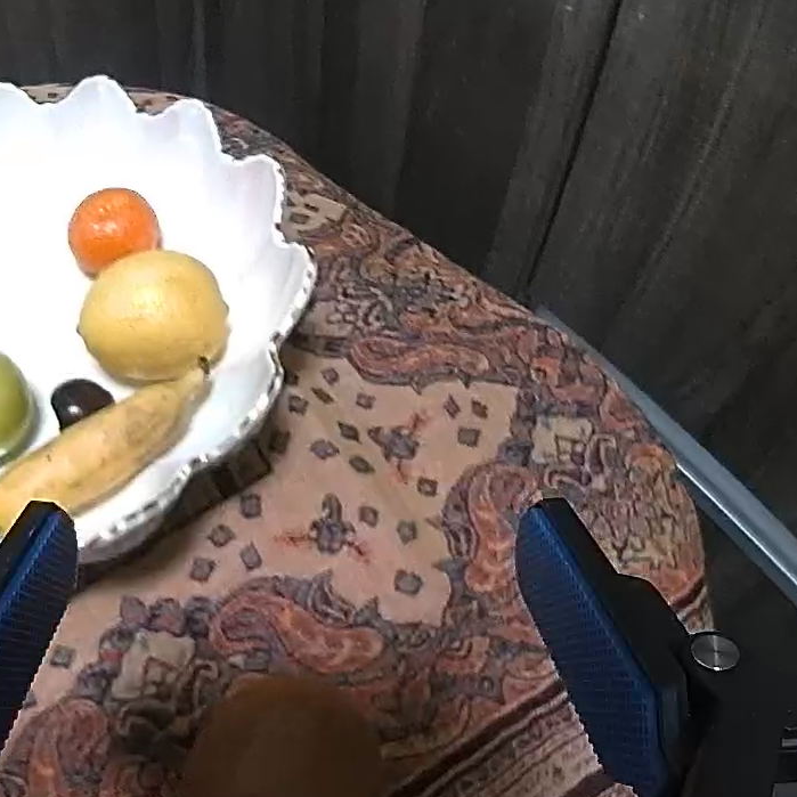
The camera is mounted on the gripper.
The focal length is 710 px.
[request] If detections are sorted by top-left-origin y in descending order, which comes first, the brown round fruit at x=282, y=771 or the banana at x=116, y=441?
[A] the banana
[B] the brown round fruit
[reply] B
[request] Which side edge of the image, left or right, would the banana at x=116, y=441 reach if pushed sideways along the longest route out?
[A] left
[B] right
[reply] B
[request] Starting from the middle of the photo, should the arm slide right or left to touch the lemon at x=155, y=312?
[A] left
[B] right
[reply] A
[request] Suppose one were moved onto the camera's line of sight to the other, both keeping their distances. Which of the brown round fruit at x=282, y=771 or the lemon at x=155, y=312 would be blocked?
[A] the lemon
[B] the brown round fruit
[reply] A
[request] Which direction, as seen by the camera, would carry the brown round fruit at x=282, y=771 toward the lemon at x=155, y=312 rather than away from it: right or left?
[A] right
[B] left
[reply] B
